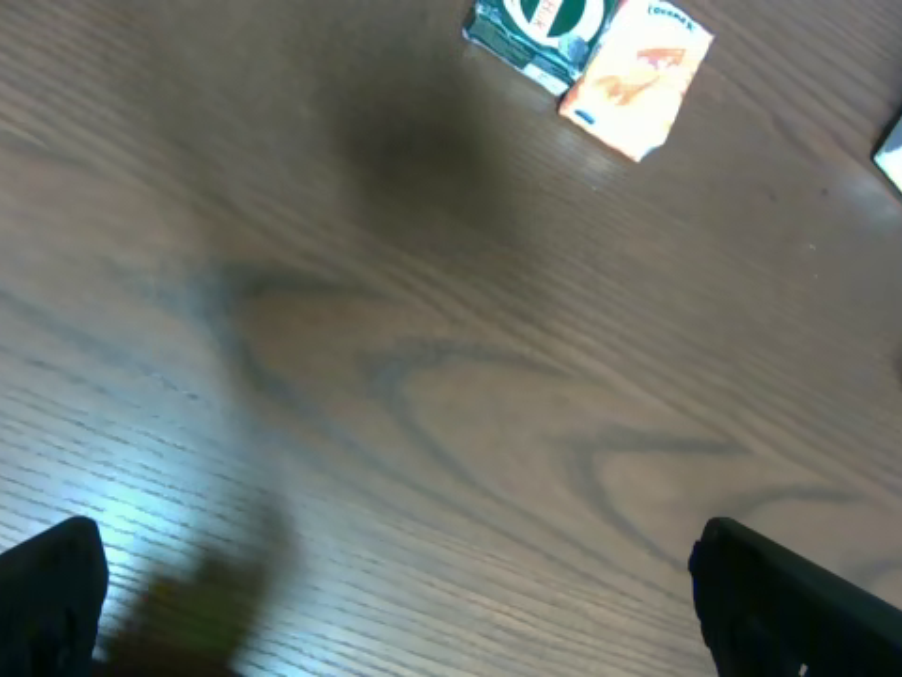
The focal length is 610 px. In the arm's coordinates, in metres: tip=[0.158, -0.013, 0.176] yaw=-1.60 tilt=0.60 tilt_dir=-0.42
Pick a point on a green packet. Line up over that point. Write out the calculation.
Green packet: at (542, 34)
Where the gripper would land: (287, 452)
Offset right in the picture: about 0.113 m
Offset up in the picture: about 0.197 m
Picture right, in the arm's axes = (cos(yaw), sin(yaw)) = (cos(-1.60), sin(-1.60)) = (-0.029, -1.000)
Picture up, in the arm's axes = (-sin(yaw), cos(yaw)) = (1.000, -0.029)
Move = offset right * picture right + offset up * picture up = 0.113 * (-0.029, -1.000) + 0.197 * (1.000, -0.029) = (0.194, -0.119) m
Goal = tip + move = (0.158, -0.013) + (0.194, -0.119) = (0.352, -0.132) m
Length of the move = sqrt(0.194^2 + (-0.119)^2) = 0.228 m
Lined up before moving (within 0.02 m)? 0.228 >= 0.02, so no
